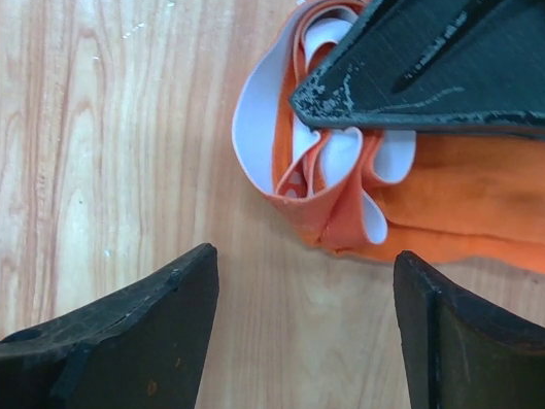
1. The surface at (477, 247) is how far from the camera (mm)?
157 millimeters.
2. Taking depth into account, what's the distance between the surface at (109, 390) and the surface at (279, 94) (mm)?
94 millimeters.
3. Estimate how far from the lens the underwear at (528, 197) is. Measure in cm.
14.9 centimeters.
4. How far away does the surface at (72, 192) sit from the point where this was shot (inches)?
6.5 inches.
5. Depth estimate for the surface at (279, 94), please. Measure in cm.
13.9 centimeters.
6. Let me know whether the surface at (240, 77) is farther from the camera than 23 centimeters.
No.
